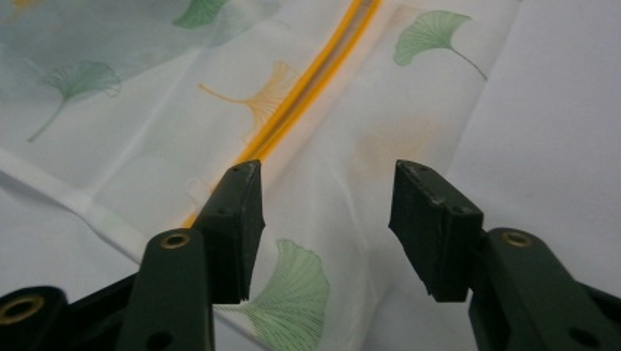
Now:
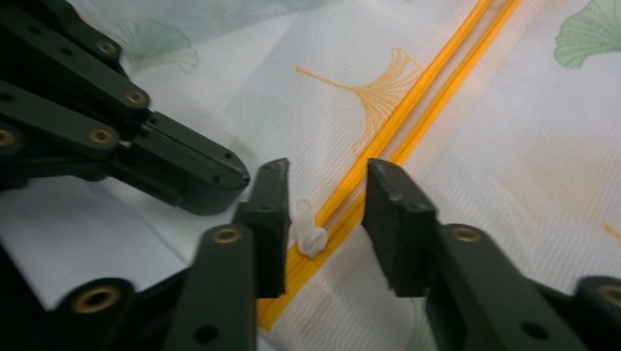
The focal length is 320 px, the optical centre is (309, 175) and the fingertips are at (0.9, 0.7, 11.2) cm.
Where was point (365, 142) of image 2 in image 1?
[254, 134]
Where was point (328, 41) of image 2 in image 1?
[225, 62]
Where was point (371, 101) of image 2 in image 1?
[258, 104]
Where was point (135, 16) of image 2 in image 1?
[71, 61]
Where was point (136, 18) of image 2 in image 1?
[72, 62]
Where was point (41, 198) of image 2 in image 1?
out of view
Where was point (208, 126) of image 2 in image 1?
[130, 138]
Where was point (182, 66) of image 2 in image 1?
[107, 92]
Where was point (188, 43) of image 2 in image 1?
[111, 72]
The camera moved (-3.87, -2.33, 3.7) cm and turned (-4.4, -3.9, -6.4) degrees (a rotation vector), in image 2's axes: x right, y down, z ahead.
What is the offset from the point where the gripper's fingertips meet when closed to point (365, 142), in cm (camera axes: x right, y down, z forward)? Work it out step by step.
Same point in image 1: (254, 134)
Lens distortion: small
Corrected for the turn = (254, 134) rotated by (4.4, 3.9, 6.4) degrees = (282, 105)
Disparity in x = 282 − 365 = -83 px
Pixels from centre = 282 − 309 = -27 px
Depth = (focal length × move right − pixels from centre × move ahead) / disparity = (320 × (-3.87) − (-27) × 3.7) / (-83) = (-1238.4 − (-99.9)) / (-83) = -1138.5 / (-83) = 13.7 cm
Right of the camera = (x − centre x) × depth / focal length = (365 − 309) × 13.7 / 320 = 2.4 cm
Down from the camera = (y − centre y) × depth / focal length = (142 − 175) × 13.7 / 320 = -1.4 cm
Offset = (right, down, depth) − fingertips = (2.4, -1.4, 13.7) − (0.9, 0.7, 11.2) = (1.5, -2.1, 2.5) cm
Between the fingers? no
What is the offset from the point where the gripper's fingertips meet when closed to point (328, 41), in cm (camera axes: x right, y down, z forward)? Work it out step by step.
Same point in image 1: (225, 62)
Lens distortion: small
Corrected for the turn = (225, 62) rotated by (4.4, 3.9, 6.4) degrees = (260, 28)
Disparity in x = 260 − 328 = -68 px
Pixels from centre = 260 − 309 = -49 px
Depth = (focal length × move right − pixels from centre × move ahead) / disparity = (320 × (-3.87) − (-49) × 3.7) / (-68) = (-1238.4 − (-181.3)) / (-68) = -1057.1 / (-68) = 15.5 cm
Right of the camera = (x − centre x) × depth / focal length = (328 − 309) × 15.5 / 320 = 0.9 cm
Down from the camera = (y − centre y) × depth / focal length = (41 − 175) × 15.5 / 320 = -6.5 cm
Offset = (right, down, depth) − fingertips = (0.9, -6.5, 15.5) − (0.9, 0.7, 11.2) = (0.0, -7.2, 4.3) cm
Between the fingers? no
